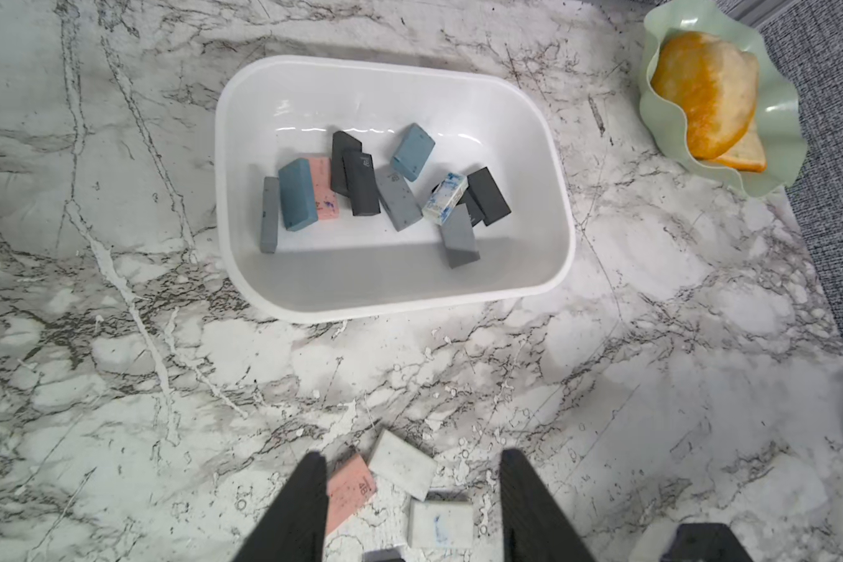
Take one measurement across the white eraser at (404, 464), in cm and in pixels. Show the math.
Physical size: about 4.4 cm
Opposite edges: (374, 448), (431, 480)
Apparent size = sqrt((431 - 374)^2 + (480 - 448)^2) = 65 px
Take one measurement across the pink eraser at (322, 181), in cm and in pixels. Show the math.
Physical size: about 4.4 cm
Opposite edges: (318, 157), (329, 218)
Apparent size = sqrt((329 - 318)^2 + (218 - 157)^2) = 62 px
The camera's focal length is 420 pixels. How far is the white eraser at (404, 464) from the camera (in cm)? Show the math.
Distance from the camera = focal length * physical size / apparent size = 420 * 4.4 / 65 = 28.4 cm
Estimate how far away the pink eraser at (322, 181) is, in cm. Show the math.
Distance from the camera = focal length * physical size / apparent size = 420 * 4.4 / 62 = 29.8 cm
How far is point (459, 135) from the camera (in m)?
0.364
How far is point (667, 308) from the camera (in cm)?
40.1
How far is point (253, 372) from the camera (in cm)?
26.6
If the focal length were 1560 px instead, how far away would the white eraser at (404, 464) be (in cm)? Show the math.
Distance from the camera = focal length * physical size / apparent size = 1560 * 4.4 / 65 = 105.6 cm
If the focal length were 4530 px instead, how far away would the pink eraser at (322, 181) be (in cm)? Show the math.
Distance from the camera = focal length * physical size / apparent size = 4530 * 4.4 / 62 = 321.5 cm
